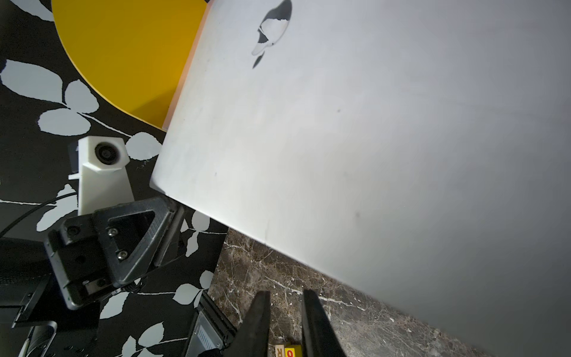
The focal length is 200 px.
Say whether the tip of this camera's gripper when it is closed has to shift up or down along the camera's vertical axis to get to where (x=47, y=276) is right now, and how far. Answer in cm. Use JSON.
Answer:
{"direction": "down", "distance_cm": 2.1}

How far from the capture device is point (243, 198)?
9.3cm

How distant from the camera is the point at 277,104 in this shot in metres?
0.096

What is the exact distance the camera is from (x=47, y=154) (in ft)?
1.561

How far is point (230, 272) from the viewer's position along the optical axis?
723 millimetres

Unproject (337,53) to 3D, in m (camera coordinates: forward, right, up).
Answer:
(0.078, 0.021, 0.047)

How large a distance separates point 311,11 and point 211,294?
86.2 cm

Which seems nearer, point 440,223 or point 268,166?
point 440,223

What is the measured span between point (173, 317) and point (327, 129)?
91.4 centimetres

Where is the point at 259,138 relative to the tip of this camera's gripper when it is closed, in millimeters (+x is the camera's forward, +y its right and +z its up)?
(3, -12, 71)

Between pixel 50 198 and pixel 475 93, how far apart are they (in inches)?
29.75

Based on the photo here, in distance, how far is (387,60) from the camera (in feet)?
0.204

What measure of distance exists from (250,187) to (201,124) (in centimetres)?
9.4

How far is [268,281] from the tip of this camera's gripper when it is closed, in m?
0.553

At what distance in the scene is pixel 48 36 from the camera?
1.497 ft

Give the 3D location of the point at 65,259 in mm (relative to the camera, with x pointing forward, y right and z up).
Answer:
(152, -166, -54)

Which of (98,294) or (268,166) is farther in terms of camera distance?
(98,294)

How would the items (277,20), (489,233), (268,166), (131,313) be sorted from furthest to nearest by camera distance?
(131,313), (277,20), (268,166), (489,233)

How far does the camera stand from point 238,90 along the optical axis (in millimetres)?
130

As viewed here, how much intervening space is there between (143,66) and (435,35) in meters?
0.331

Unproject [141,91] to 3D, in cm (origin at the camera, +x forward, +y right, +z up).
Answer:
(27.0, -19.1, 11.5)

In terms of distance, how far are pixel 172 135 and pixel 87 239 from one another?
107mm

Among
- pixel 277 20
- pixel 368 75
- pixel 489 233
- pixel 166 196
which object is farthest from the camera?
pixel 166 196

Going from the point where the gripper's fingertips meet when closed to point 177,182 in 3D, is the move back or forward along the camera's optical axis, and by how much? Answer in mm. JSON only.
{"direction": "forward", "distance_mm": 60}

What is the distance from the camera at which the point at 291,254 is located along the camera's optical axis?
0.224ft

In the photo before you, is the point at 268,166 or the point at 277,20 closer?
the point at 268,166

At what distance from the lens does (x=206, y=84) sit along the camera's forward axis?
0.178 meters
